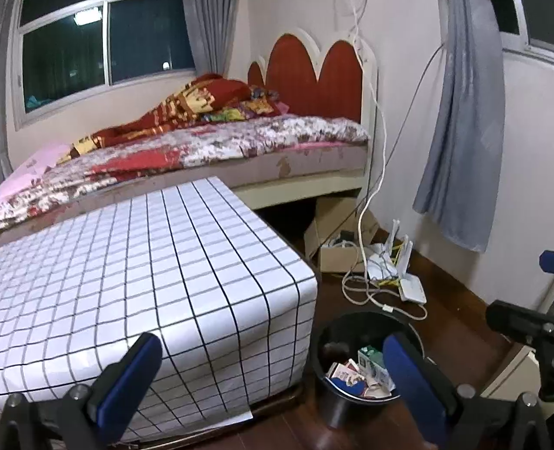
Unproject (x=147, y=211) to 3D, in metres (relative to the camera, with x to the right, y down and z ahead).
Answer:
(-0.309, -0.039, 0.585)

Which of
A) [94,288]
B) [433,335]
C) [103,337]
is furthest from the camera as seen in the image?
[433,335]

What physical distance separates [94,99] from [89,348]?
7.134 feet

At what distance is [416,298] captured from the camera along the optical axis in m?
0.846

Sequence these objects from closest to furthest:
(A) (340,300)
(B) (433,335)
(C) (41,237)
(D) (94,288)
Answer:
1. (D) (94,288)
2. (C) (41,237)
3. (B) (433,335)
4. (A) (340,300)

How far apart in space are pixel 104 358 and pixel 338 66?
4.460ft

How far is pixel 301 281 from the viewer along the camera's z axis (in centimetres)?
34.6

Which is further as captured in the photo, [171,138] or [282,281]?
[171,138]

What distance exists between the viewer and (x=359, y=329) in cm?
57.1

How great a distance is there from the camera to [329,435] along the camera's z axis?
1.563 feet

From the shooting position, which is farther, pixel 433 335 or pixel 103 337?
pixel 433 335

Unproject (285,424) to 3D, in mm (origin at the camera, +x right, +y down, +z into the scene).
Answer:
(25, 476, 511)

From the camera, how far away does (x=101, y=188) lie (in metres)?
0.672

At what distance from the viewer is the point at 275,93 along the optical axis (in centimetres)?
161.7

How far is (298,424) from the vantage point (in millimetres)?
509

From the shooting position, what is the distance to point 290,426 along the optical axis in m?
0.504

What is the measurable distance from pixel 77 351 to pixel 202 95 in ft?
5.197

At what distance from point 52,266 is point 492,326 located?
653 millimetres

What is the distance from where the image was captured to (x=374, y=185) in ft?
4.008

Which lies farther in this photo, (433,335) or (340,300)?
(340,300)

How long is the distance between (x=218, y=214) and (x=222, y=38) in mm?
2022

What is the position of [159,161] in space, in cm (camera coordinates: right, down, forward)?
(-35.8, -20.4, 75.3)

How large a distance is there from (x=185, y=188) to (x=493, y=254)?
3.350ft
